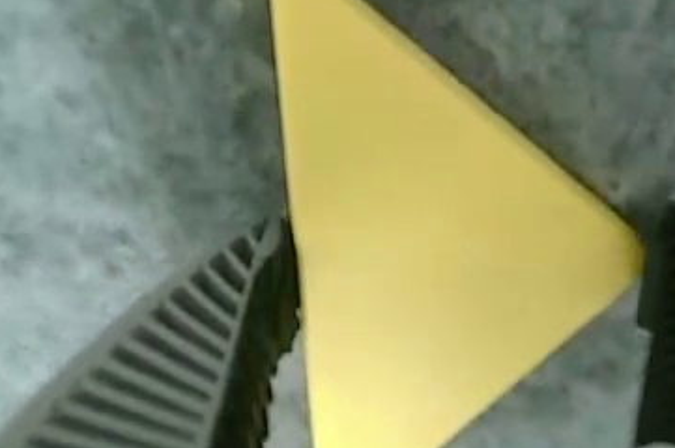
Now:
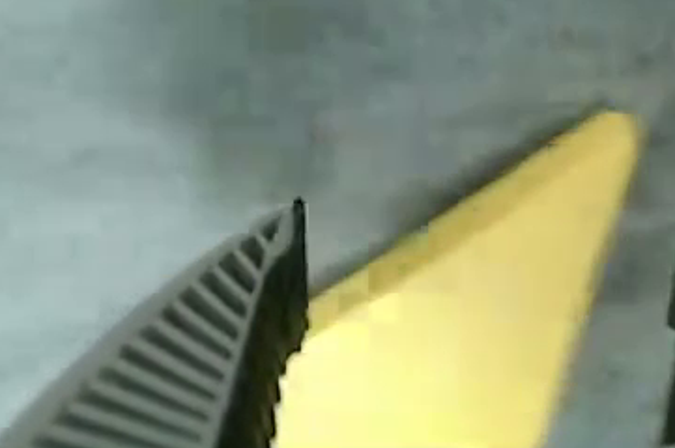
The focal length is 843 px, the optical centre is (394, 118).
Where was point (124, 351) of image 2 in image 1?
on the gripper
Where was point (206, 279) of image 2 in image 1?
on the gripper
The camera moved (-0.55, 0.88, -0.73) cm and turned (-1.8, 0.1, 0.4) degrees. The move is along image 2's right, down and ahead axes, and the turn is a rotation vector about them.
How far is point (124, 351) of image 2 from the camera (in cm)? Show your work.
Match in image 1: it moves with the camera, so can't triangulate
Depth ≈ 9.4 cm
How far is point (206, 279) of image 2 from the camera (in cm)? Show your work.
Match in image 1: it moves with the camera, so can't triangulate
Depth ≈ 10.6 cm
